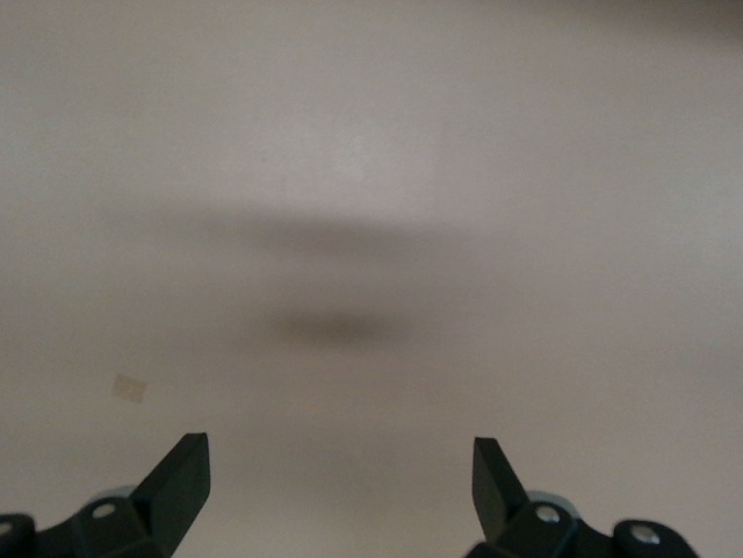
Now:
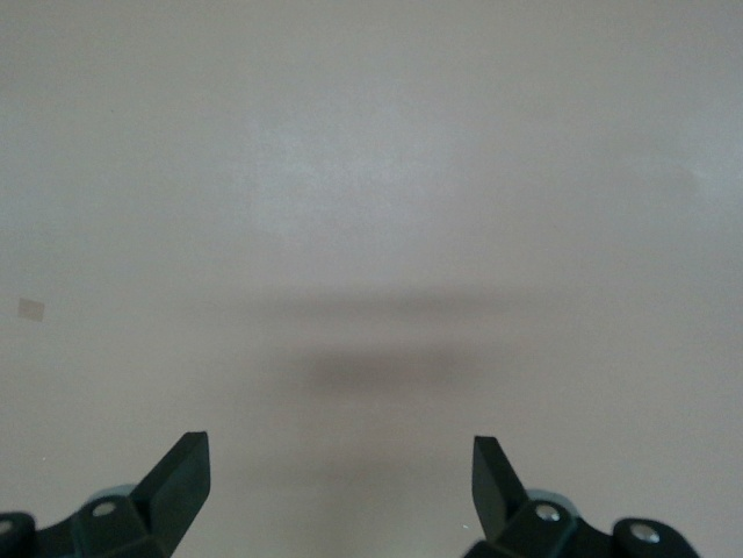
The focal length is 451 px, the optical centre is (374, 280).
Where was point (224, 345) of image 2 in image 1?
[359, 450]
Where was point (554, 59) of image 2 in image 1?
out of view
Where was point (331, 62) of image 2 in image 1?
[545, 133]
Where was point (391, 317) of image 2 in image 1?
[555, 435]
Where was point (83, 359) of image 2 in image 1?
hidden
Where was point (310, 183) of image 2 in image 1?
[494, 275]
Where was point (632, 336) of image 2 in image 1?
out of view
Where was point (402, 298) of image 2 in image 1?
[571, 415]
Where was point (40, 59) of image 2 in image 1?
[181, 82]
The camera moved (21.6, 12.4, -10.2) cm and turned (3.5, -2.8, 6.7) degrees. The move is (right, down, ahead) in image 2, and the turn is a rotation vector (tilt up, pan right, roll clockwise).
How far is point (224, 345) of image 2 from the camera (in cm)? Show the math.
Match in image 1: (359, 450)
Lens distortion: small
Without the rotation = (359, 450) rotated by (-3.5, 2.8, -6.7) degrees = (403, 482)
Parallax in x = 403 − 224 = 179 px
Pixels from centre = 403 − 374 = 29 px
Depth = (focal length × move right − pixels from centre × move ahead) ÷ parallax = (451 × 21.6 − 29 × (-10.2)) ÷ 179 = (9741.6 − (-295.8)) ÷ 179 = 10037.4 ÷ 179 = 56.1 cm
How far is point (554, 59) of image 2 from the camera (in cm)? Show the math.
Match in image 1: out of view, so can't triangulate
Depth ≈ 53.1 cm
